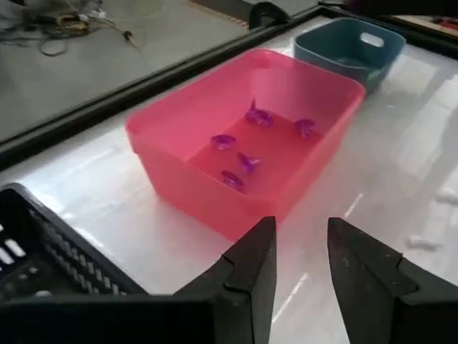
Vertical misalignment, gripper frame, to the black basket @ (29, 258): how much and which way in cm? Number only. Count down as positive.
6.4

Compute the lateral displacement of the black basket @ (29, 258) from the center of the fingertips. (in cm) Number only. Count right as positive.
-17.1

Estimate how much forward motion is left before the fingertips draw level with the pink bin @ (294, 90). (in cm) Number only.
24.7

